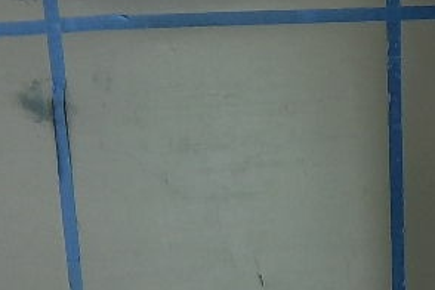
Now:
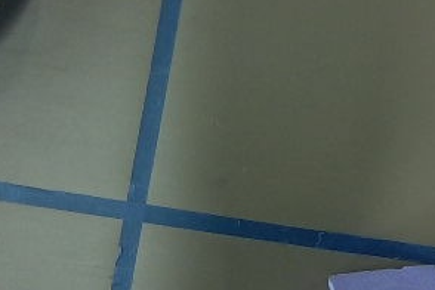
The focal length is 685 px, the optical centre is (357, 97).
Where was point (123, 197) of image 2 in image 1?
[383, 4]
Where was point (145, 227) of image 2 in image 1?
[403, 23]
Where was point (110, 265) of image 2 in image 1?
[383, 57]
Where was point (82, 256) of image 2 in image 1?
[363, 54]
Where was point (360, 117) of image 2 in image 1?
out of view
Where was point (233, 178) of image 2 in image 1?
out of view
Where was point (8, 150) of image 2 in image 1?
out of view
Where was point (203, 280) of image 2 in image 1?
out of view
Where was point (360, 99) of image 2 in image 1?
out of view
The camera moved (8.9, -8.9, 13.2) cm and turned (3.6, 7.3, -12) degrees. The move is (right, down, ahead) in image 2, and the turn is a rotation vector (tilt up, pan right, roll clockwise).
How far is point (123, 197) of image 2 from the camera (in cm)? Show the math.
Same point in image 1: (383, 4)
Lens distortion: small
Corrected for the turn = (383, 4) rotated by (-3.6, -7.3, 12) degrees = (311, 45)
Disparity in x = 311 - 123 = 188 px
Pixels from centre = 311 - 357 = -46 px
Depth = (focal length * move right - pixels from centre * move ahead) / disparity = (685 * 8.9 - (-46) * 13.2) / 188 = (6096.5 - (-607.2)) / 188 = 6703.7 / 188 = 35.7 cm
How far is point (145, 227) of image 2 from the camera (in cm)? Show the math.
Same point in image 1: (403, 23)
Lens distortion: small
Corrected for the turn = (403, 23) rotated by (-3.6, -7.3, 12) degrees = (326, 68)
Disparity in x = 326 - 145 = 181 px
Pixels from centre = 326 - 357 = -31 px
Depth = (focal length * move right - pixels from centre * move ahead) / disparity = (685 * 8.9 - (-31) * 13.2) / 181 = (6096.5 - (-409.2)) / 181 = 6505.7 / 181 = 35.9 cm
